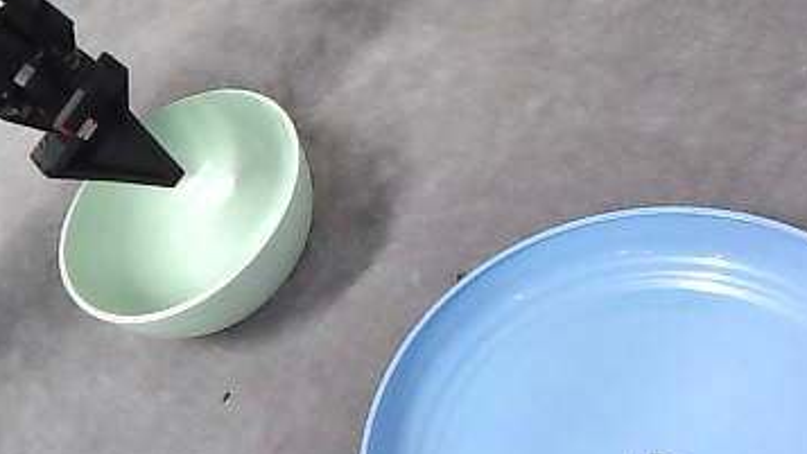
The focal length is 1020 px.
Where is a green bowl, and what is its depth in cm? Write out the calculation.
Position in the image: (184, 260)
Opposite edges: (105, 320), (289, 118)
Size in the image = √((289 - 105)² + (320 - 118)²) = 273 px
True size ≈ 13.2 cm
Depth = focal length × true size / size in the image = 1020 × 13.2 / 273 = 49.3 cm
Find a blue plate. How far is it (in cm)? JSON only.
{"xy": [710, 339], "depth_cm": 36.8}
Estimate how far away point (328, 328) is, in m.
0.462
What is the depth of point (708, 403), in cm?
35.8
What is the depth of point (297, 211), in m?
0.465
